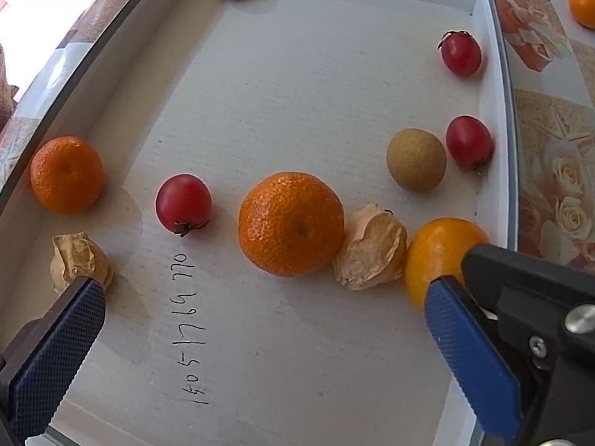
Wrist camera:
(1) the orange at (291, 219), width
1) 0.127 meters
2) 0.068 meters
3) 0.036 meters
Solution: 3) 0.036 meters
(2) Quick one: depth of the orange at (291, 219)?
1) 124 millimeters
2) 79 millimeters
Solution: 1) 124 millimeters
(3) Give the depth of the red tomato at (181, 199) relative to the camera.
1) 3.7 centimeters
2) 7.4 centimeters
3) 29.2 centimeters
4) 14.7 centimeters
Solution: 4) 14.7 centimeters
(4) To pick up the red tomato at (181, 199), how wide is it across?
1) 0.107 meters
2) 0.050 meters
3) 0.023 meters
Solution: 3) 0.023 meters
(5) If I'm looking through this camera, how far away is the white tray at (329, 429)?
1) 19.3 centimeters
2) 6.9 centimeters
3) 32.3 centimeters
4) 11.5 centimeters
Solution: 4) 11.5 centimeters
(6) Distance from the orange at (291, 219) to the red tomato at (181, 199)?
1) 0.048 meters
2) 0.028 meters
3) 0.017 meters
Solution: 1) 0.048 meters
